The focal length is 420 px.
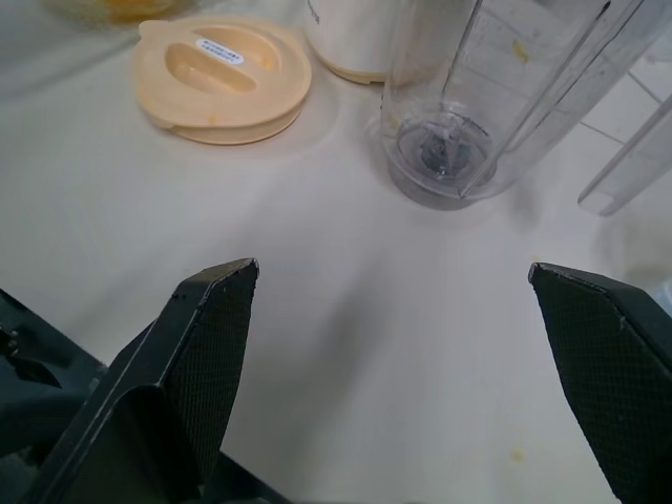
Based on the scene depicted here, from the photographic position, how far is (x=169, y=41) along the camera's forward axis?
29.4 cm

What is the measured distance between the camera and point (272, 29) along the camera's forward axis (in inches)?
12.90

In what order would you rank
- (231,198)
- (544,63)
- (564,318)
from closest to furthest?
(564,318) < (544,63) < (231,198)

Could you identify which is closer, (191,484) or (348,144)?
(191,484)

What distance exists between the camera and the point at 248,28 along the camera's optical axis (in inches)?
12.52

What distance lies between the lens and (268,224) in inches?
9.99

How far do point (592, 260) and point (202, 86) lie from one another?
29.8 centimetres

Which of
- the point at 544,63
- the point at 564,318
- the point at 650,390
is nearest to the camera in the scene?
the point at 650,390

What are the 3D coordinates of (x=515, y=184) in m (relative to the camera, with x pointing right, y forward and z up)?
(0.137, 0.311, 0.051)

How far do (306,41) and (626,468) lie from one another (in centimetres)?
36.2

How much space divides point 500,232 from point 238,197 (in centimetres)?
17.7

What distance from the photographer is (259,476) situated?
0.184 meters

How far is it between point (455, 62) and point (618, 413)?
182 millimetres

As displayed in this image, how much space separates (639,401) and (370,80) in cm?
32.4

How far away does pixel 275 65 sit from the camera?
1.000 feet

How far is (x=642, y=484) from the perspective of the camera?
0.064 meters

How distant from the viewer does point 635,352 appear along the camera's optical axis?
6.4 centimetres

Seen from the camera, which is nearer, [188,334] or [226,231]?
[188,334]

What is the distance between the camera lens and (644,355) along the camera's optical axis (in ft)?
0.204

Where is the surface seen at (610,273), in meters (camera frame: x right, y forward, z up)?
(0.191, 0.283, -0.014)

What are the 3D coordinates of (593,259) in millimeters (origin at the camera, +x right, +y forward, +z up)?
(182, 288, -5)

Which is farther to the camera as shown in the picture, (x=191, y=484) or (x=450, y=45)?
(x=450, y=45)

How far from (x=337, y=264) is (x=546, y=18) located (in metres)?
0.154
